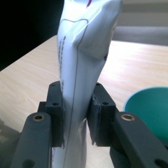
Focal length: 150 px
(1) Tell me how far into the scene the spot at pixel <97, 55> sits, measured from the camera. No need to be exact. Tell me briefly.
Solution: The depth of the spot at pixel <97, 55> is 8 centimetres.
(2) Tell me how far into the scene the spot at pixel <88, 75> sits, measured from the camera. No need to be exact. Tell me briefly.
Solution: The depth of the spot at pixel <88, 75> is 8 centimetres.
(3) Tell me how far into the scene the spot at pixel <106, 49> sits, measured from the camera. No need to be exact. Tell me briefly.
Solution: The depth of the spot at pixel <106, 49> is 8 centimetres.
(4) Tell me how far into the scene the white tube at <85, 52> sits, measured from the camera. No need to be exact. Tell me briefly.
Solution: The depth of the white tube at <85, 52> is 7 centimetres.
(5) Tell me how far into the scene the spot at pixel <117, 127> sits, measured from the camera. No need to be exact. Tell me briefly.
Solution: The depth of the spot at pixel <117, 127> is 7 centimetres.
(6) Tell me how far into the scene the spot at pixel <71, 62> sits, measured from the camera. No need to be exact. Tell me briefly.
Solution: The depth of the spot at pixel <71, 62> is 8 centimetres.
